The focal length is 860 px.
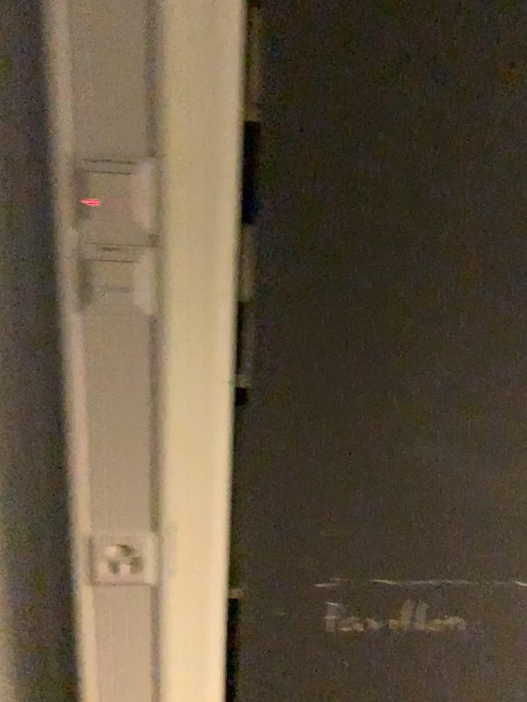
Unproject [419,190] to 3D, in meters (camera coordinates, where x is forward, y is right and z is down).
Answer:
(1.13, 0.21, -0.21)

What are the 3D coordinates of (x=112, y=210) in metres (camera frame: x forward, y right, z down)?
(0.99, -0.17, -0.16)

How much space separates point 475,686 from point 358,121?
1.03 meters

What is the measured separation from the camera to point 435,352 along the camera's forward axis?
124 centimetres

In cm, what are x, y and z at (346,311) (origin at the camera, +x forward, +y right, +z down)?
(120, 12, -6)

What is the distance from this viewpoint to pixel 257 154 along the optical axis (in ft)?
3.52

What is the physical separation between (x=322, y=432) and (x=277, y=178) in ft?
1.30

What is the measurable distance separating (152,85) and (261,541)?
0.75 metres

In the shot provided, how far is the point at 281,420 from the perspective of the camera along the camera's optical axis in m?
1.28

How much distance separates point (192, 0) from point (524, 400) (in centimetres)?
75

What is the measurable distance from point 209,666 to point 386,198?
81 cm

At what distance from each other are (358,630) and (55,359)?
719 mm

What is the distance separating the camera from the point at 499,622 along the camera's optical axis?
58.2 inches

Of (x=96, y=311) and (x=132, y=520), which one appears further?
(x=132, y=520)

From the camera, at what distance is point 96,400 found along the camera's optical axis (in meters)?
1.09

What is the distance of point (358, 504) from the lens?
1352mm

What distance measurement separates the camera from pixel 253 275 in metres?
1.17

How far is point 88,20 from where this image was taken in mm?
886

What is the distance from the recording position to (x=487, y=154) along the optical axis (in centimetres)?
111
